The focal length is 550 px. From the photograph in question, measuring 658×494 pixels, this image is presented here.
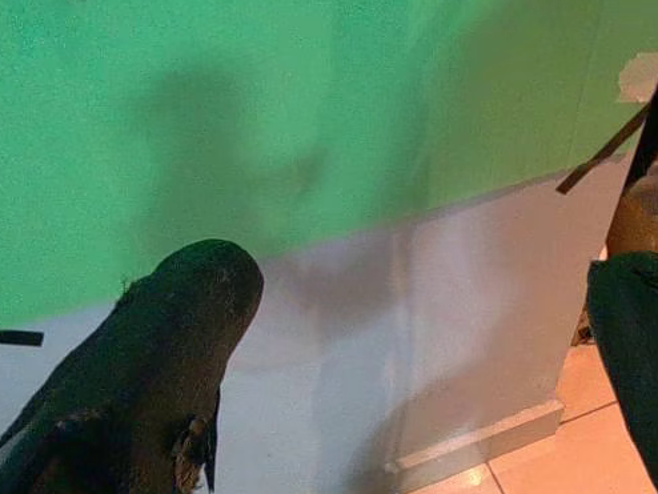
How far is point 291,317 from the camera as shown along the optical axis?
51.6 cm

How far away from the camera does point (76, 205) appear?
363 millimetres

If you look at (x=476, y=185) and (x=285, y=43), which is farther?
(x=476, y=185)

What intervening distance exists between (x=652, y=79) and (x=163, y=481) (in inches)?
20.96

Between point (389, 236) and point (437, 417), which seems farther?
point (437, 417)

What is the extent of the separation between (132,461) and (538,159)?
0.476m

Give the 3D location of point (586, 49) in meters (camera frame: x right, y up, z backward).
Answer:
(0.206, 0.157, -0.415)

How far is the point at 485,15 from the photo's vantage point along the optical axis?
36.3cm

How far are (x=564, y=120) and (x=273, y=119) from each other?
261 mm

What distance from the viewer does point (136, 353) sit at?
69mm

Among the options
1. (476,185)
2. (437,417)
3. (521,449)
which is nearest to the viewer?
(476,185)

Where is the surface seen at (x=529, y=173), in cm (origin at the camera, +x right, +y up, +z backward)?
(18.4, 6.7, -48.5)

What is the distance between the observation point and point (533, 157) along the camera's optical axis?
47.3cm

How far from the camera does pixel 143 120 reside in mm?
338

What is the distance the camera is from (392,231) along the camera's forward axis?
481 millimetres

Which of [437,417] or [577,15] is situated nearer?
[577,15]

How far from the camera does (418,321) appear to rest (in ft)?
1.947

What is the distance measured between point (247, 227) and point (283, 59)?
13.3cm

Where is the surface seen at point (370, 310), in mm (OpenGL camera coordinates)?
(43, -65, -553)

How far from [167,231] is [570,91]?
1.120 ft

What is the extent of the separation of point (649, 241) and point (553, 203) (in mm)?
513

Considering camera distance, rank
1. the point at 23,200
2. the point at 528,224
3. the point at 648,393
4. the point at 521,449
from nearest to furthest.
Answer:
the point at 648,393 < the point at 23,200 < the point at 528,224 < the point at 521,449

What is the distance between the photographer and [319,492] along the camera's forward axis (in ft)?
2.637
